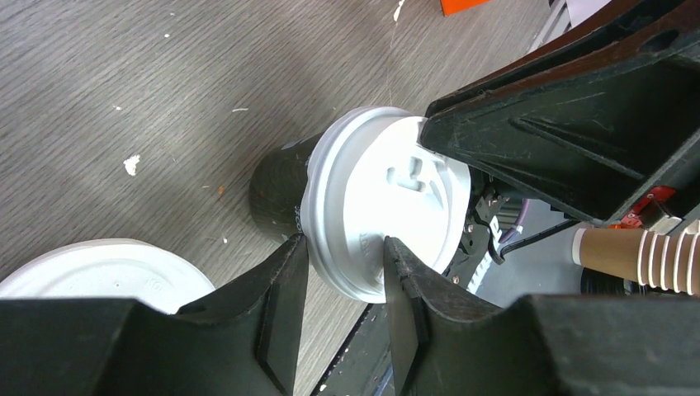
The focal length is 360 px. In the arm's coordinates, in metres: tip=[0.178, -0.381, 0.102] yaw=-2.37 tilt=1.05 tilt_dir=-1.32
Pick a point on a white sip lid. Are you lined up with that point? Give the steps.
White sip lid: at (388, 194)
Spot straight below the gripper: (344, 242)
Error right in the picture: about 0.011 m
Error up in the picture: about 0.020 m
Picture right, in the arm's axes = (cos(yaw), sin(yaw)) = (cos(-2.37), sin(-2.37)) = (-0.717, -0.697)
Picture up, in the arm's axes = (-sin(yaw), cos(yaw)) = (0.697, -0.717)
Move = error right * picture right + error up * picture up = 0.011 * (-0.717, -0.697) + 0.020 * (0.697, -0.717) = (0.006, -0.022) m
Goal = tip + move = (0.178, -0.381) + (0.006, -0.022) = (0.184, -0.403) m
Distance to move = sqrt(0.006^2 + (-0.022)^2) = 0.023 m
Lined up (within 0.02 m)? 0.023 >= 0.02, so no
